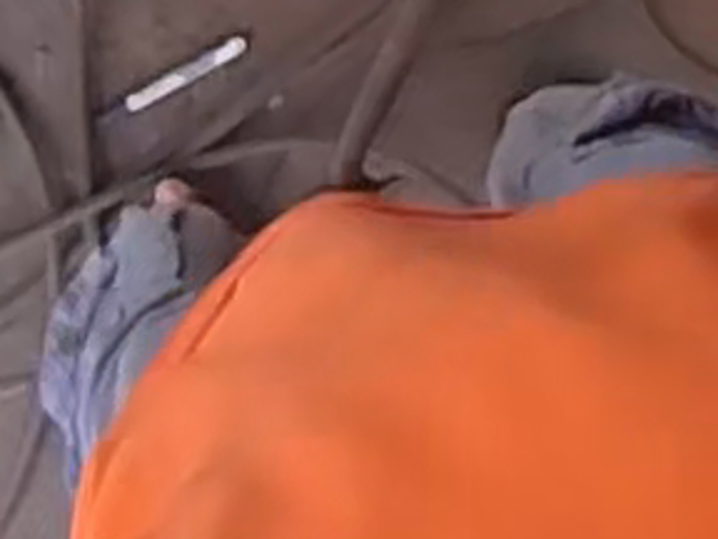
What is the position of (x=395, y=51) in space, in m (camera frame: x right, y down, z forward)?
(0.030, -0.180, 1.380)

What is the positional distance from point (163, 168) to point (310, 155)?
0.12 meters

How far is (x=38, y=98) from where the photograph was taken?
4.478ft

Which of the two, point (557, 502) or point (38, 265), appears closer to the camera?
point (557, 502)

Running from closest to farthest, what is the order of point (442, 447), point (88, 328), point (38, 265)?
point (442, 447)
point (88, 328)
point (38, 265)

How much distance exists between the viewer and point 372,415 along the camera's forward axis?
1.107ft

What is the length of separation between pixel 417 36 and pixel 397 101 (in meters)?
0.06

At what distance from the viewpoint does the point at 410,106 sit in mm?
1369

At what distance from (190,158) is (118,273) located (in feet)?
1.51

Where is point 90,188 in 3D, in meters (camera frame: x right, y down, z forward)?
(-0.219, -0.066, 1.357)

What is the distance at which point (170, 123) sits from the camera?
1393mm

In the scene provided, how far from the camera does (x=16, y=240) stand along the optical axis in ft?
4.44

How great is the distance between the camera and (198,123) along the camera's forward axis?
54.18 inches

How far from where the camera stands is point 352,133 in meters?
1.37

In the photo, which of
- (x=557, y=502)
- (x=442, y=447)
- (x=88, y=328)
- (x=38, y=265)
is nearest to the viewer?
(x=557, y=502)

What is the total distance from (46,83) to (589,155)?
2.178 feet

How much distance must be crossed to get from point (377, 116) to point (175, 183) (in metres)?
0.17

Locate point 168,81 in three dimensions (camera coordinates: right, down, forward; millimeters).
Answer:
(-156, -154, 1362)

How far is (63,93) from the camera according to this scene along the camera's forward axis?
136.8 centimetres

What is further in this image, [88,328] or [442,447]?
[88,328]

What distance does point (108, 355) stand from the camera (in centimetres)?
85.9

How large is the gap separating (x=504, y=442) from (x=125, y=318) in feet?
1.90
